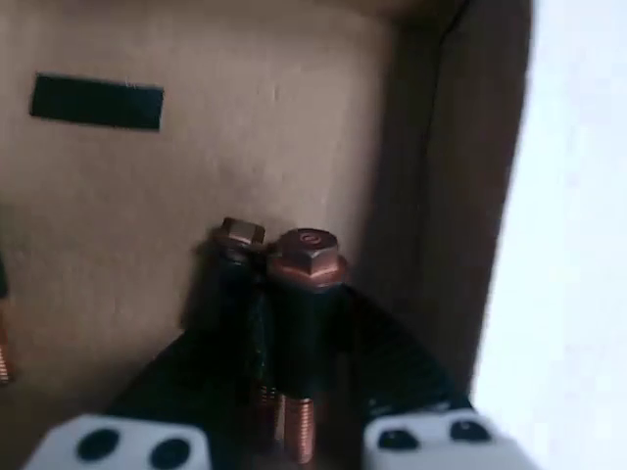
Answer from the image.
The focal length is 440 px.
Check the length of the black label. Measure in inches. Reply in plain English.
The length of the black label is about 2.0 in.

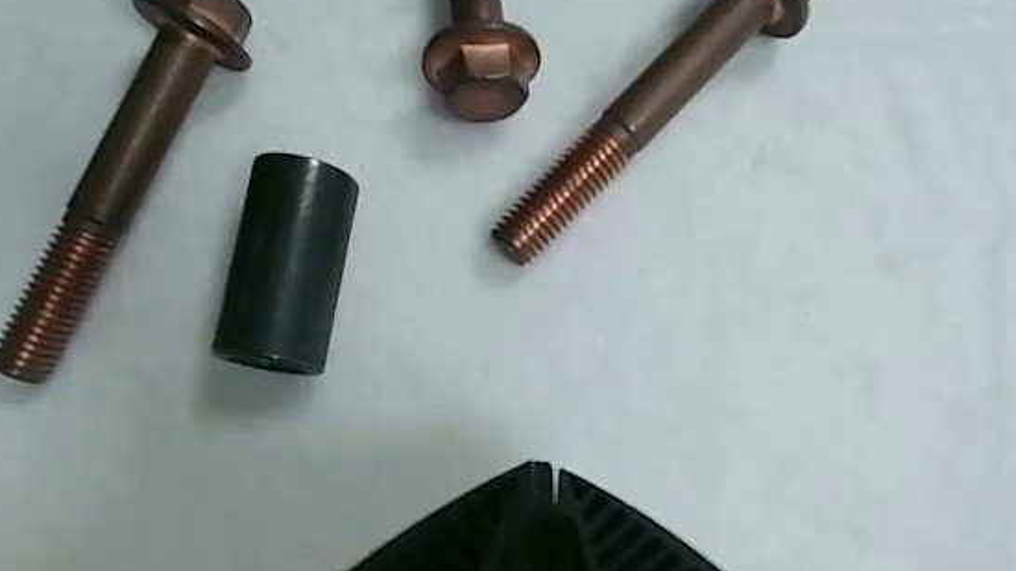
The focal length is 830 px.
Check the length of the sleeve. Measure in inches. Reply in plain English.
The length of the sleeve is about 1.4 in.

